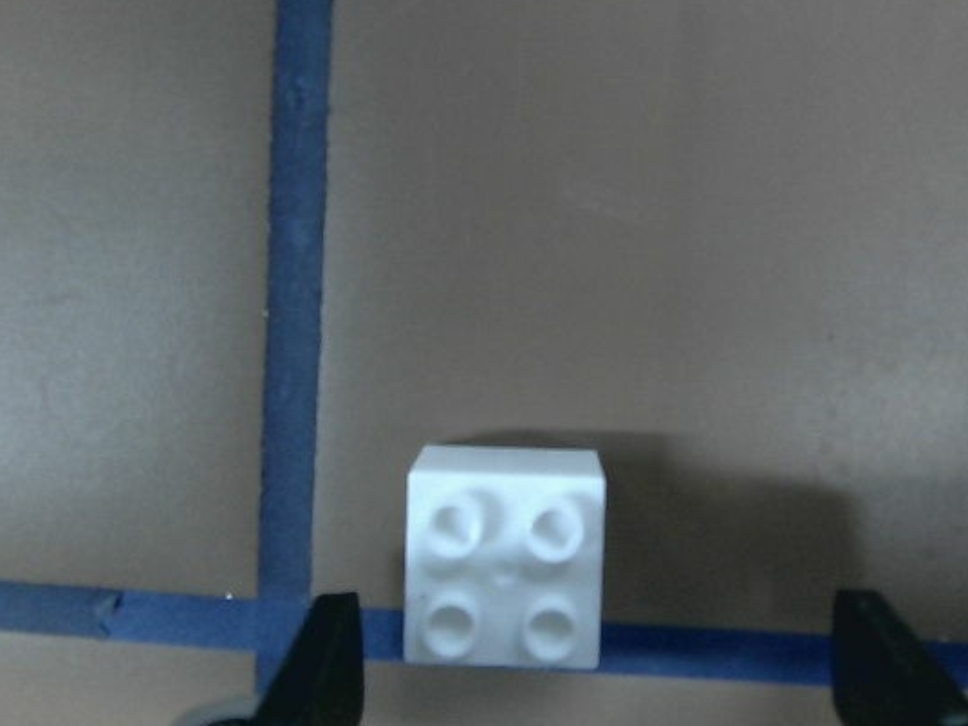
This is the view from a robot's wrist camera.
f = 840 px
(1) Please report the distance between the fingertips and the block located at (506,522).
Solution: about 1.3 in
